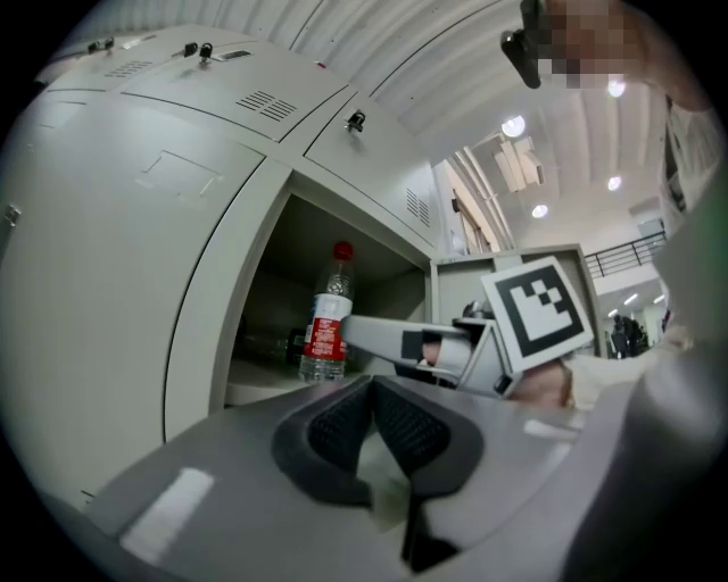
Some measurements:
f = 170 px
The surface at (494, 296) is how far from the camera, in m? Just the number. 0.094
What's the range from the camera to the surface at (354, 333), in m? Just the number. 0.137
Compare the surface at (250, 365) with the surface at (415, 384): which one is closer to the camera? surface at (415, 384)
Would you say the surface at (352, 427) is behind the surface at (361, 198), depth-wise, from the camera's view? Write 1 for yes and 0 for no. 0
